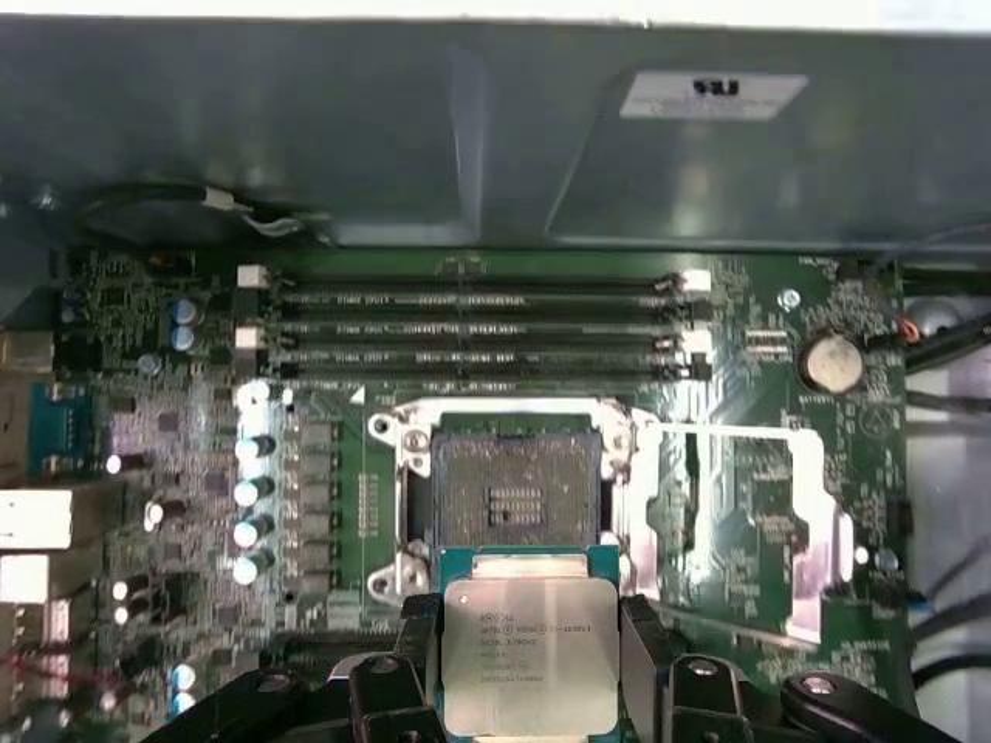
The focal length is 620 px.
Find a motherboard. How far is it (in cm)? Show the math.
Position in the image: (312, 418)
Opposite edges: (124, 493), (904, 459)
Span in the image = sqrt((904 - 124)^2 + (493 - 459)^2) = 781 px
Real span: about 27.9 cm
Depth = focal length * real span / span in the image = 620 * 27.9 / 781 = 22.1 cm
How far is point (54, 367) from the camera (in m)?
0.19
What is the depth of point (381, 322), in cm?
21.5
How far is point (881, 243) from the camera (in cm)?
21.2
